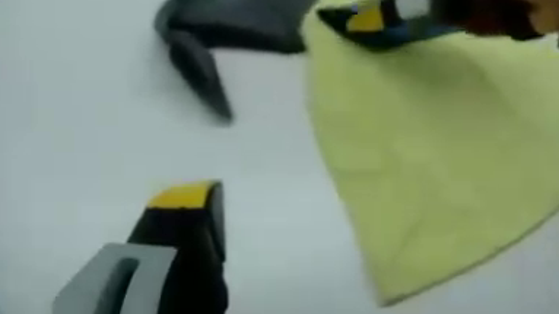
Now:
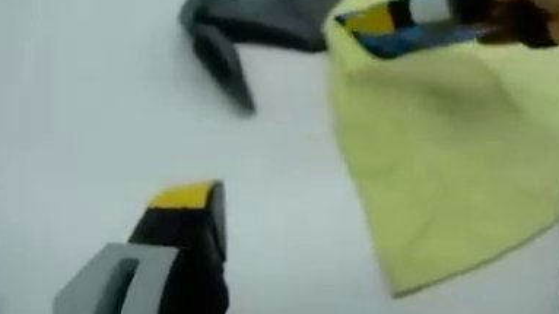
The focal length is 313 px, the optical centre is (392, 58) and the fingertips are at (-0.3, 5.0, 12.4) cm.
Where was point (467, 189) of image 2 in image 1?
[456, 188]
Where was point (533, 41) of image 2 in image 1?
[516, 33]
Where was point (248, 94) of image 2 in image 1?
[225, 101]
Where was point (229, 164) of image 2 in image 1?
[212, 169]
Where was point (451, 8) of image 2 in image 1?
[431, 2]
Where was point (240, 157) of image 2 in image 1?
[221, 162]
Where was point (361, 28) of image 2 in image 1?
[339, 27]
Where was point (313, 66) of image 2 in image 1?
[291, 68]
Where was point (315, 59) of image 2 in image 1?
[293, 60]
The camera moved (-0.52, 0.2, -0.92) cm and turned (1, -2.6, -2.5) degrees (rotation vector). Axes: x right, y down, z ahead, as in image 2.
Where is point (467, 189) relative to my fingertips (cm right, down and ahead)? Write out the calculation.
Match in image 1: (456, 188)
Lens distortion: too large to triangulate
Estimated depth ≈ 22.2 cm
Right of the camera ≈ 5.8 cm
Down from the camera ≈ 10.1 cm
Offset = (right, down, depth) - fingertips = (5.8, 10.1, 22.2) - (-0.3, 5.0, 12.4) = (6.1, 5.1, 9.8) cm
Between the fingers? no
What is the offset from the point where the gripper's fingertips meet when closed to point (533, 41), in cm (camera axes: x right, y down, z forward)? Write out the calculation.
Match in image 1: (516, 33)
Lens distortion: small
Corrected for the turn = (516, 33) rotated by (-1, 2.6, 2.5) degrees = (533, 44)
Shift in y = 44 - 41 = 3 px, too small to triangulate
Estimated depth ≈ 27.3 cm
Right of the camera ≈ 13.3 cm
Down from the camera ≈ -1.6 cm
Offset = (right, down, depth) - fingertips = (13.3, -1.6, 27.3) - (-0.3, 5.0, 12.4) = (13.6, -6.6, 14.9) cm
Between the fingers? no
